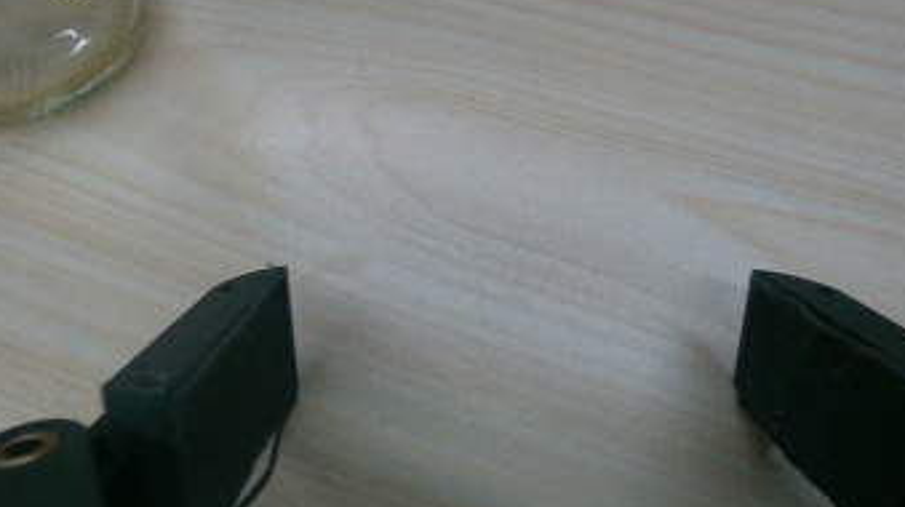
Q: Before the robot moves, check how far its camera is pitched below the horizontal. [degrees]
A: 64
